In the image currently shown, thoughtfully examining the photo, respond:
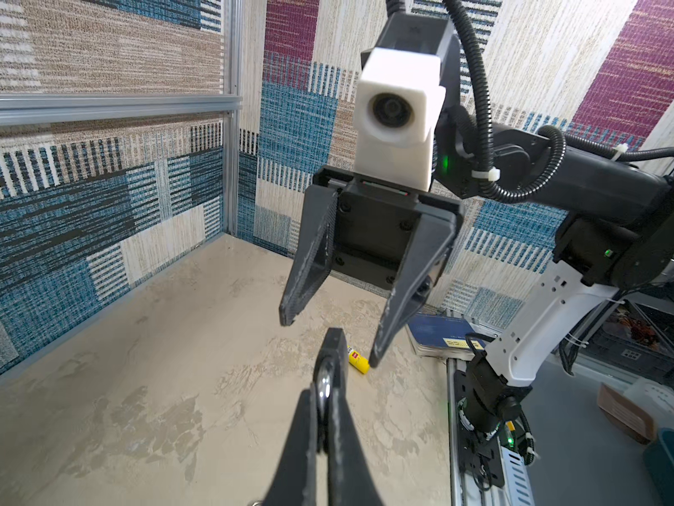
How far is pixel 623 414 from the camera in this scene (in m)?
0.644

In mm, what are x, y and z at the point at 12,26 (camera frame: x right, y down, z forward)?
(-419, -273, 337)

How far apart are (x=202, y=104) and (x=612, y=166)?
2.297 feet

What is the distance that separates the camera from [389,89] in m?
0.122

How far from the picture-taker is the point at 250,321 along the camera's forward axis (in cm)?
63.7

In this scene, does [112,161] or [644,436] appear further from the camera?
[644,436]

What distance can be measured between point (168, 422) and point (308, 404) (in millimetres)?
484

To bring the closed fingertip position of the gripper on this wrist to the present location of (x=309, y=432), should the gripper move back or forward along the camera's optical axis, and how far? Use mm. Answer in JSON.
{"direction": "back", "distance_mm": 20}

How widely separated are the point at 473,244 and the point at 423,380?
0.337m

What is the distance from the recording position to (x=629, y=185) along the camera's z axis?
293 millimetres

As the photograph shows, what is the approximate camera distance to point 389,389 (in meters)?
0.581

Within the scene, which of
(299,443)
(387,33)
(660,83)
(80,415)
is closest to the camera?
(299,443)

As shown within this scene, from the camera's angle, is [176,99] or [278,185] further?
[278,185]

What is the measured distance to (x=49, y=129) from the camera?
0.416 meters

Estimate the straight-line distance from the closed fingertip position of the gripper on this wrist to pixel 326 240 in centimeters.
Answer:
10.5

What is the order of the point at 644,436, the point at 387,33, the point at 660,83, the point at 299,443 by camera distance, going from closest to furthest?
the point at 299,443
the point at 387,33
the point at 660,83
the point at 644,436

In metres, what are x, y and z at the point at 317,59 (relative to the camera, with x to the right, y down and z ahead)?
(-0.048, -0.429, 0.656)

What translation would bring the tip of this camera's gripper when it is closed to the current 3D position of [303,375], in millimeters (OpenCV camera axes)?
(-64, 175, 466)

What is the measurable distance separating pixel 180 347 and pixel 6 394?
240 millimetres

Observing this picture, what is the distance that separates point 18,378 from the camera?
437 mm

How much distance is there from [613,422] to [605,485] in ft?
0.538

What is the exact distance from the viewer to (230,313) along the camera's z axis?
25.29 inches

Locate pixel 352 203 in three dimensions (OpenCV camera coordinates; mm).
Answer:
(9, -30, 183)

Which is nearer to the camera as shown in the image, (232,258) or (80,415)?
(80,415)

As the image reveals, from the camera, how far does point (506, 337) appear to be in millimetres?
460

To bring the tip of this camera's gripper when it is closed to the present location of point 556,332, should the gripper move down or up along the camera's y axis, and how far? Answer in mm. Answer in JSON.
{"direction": "down", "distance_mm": 55}

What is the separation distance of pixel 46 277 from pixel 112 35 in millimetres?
408
